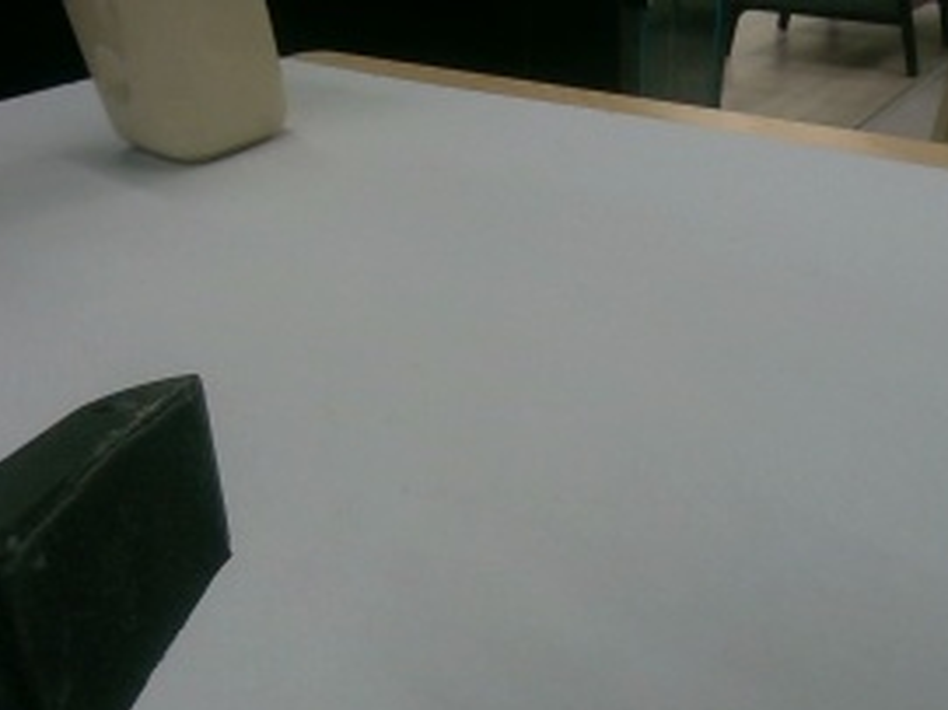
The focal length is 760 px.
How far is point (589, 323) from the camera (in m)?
0.27
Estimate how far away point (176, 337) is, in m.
0.27
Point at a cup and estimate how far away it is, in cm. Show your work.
Pixel: (180, 68)
Endpoints: (96, 82), (281, 82)
Apparent span = 281 − 96 = 185 px
Actual span ≈ 9.5 cm
Distance = focal length × actual span / apparent span = 760 × 9.5 / 185 = 39.0 cm
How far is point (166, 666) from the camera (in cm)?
16.3
